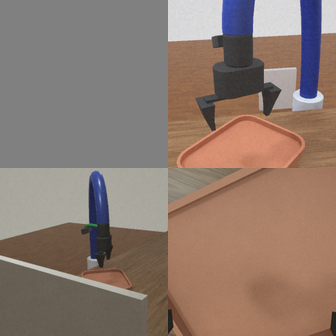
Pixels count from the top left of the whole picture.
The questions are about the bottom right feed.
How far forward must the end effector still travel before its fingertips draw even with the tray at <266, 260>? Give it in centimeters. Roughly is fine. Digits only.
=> 9
